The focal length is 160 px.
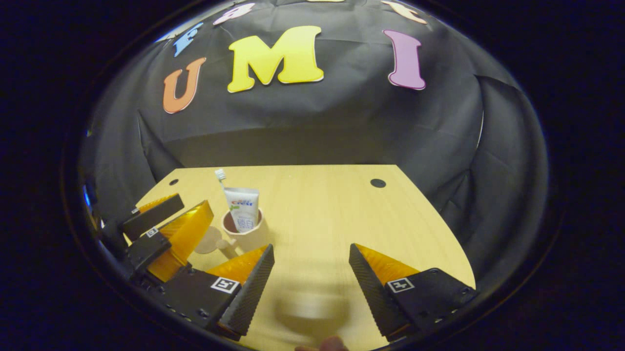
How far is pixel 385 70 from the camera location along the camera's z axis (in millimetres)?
349

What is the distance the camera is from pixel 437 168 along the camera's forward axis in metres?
0.535

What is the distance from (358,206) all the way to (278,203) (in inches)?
8.52

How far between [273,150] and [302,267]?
0.466m

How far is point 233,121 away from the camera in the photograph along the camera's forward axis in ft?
1.605

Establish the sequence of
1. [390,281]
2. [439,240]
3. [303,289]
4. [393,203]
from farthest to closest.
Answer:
[393,203], [439,240], [303,289], [390,281]

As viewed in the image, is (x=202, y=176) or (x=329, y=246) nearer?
(x=329, y=246)

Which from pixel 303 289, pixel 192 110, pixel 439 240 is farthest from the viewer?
pixel 192 110

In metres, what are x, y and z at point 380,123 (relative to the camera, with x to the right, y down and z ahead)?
(0.234, -0.222, 0.480)

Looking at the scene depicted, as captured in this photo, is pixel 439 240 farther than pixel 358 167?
No

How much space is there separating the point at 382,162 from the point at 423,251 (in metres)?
0.433

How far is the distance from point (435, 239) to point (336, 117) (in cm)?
50.1

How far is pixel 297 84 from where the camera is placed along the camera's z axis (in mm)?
419

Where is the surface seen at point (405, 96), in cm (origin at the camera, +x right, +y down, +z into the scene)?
(31.6, -32.4, 39.7)

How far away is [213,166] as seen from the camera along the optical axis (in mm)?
606

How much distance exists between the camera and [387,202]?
403 millimetres

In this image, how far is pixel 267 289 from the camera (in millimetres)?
199

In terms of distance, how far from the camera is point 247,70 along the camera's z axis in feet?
1.274

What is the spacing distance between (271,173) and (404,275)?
54.6cm

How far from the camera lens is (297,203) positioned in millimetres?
414

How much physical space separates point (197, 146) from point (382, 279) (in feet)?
2.489

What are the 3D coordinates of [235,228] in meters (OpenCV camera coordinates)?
(-0.148, 0.104, 0.257)

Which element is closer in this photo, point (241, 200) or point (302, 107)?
point (241, 200)
